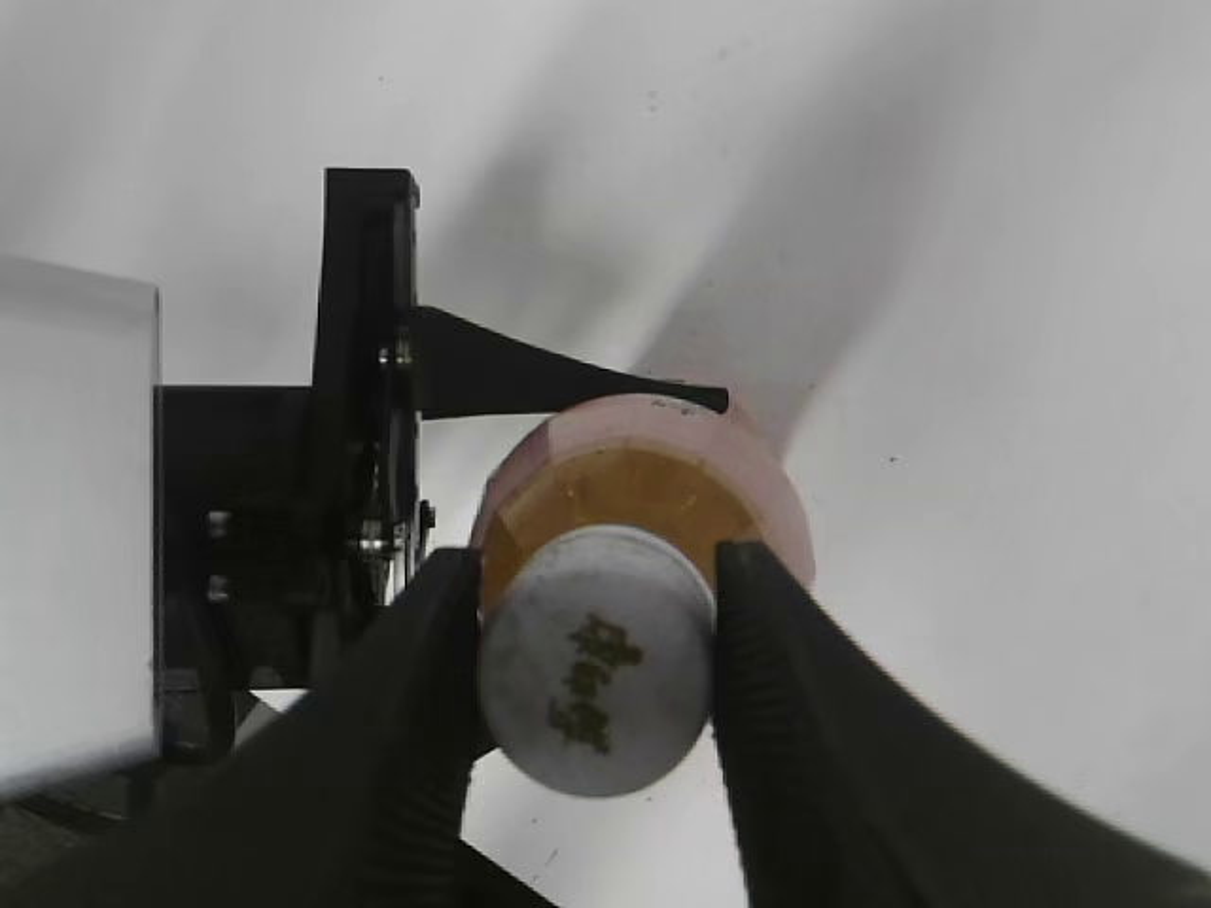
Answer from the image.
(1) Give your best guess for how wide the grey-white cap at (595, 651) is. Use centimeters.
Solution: 3 centimeters.
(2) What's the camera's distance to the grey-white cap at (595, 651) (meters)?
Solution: 0.11 meters.
